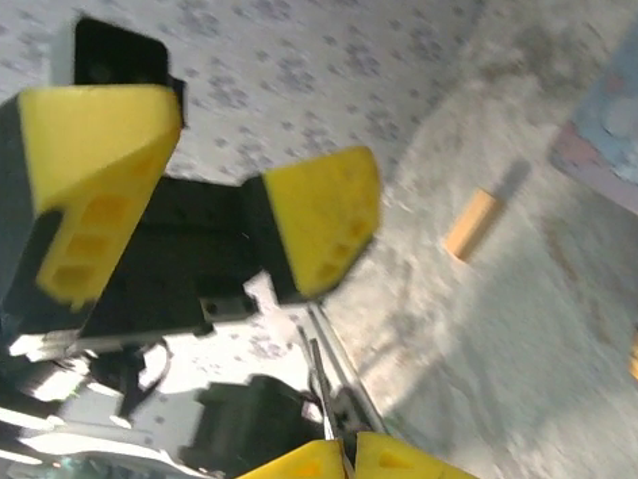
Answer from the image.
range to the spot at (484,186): 0.478 m
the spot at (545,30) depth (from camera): 0.497 m
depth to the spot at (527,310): 0.360 m
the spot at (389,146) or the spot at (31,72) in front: The spot at (31,72)
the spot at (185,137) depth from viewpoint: 0.659 m
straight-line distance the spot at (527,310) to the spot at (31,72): 0.579 m
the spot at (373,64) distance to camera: 0.681 m
